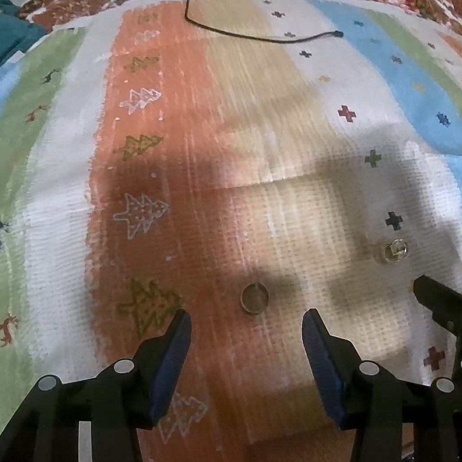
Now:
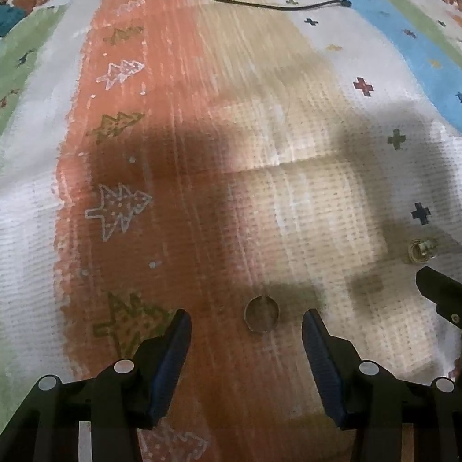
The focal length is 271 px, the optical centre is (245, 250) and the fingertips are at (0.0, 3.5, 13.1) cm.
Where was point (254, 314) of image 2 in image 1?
[249, 298]
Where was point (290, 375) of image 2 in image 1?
[278, 350]
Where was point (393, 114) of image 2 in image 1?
[371, 137]
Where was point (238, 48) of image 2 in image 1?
[241, 81]
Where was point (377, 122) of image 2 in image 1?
[356, 144]
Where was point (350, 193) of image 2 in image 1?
[330, 204]
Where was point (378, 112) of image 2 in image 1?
[358, 136]
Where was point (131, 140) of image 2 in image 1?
[153, 159]
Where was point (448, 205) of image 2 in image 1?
[420, 213]
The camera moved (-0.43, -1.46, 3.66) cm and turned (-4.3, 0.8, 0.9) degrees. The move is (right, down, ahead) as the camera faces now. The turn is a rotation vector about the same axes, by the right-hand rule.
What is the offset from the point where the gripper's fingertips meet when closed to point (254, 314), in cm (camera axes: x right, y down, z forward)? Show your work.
In image 1: (249, 298)
Lens distortion: small
Without the rotation = (249, 298) rotated by (4.3, -0.8, -0.9) degrees = (246, 277)
Parallax in y = 277 - 314 = -37 px
Pixels from centre = 277 - 250 = 27 px
Depth = (focal length * move down - pixels from centre * move ahead) / parallax = (271 * (-1.46) - 27 * 3.66) / (-37) = (-395.66 - 98.82) / (-37) = -494.48 / (-37) = 13.4 cm
Right of the camera = (x - centre x) * depth / focal length = (254 - 245) * 13.4 / 271 = 0.4 cm
Down from the camera = (y - centre y) * depth / focal length = (314 - 250) * 13.4 / 271 = 3.2 cm
Offset = (right, down, depth) - fingertips = (0.4, 3.2, 13.4) - (0.0, 3.5, 13.1) = (0.4, -0.3, 0.3) cm
Would closing now pinch that exact spot? yes
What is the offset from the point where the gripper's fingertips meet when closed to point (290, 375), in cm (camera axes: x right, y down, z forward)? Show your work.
In image 1: (278, 350)
Lens distortion: too large to triangulate
Depth by eye: about 12.8 cm
Right of the camera: about 2.3 cm
Down from the camera: about 6.5 cm
Offset = (right, down, depth) - fingertips = (2.3, 6.5, 12.8) - (0.0, 3.5, 13.1) = (2.3, 3.0, -0.3) cm
Would closing now pinch that exact spot? no
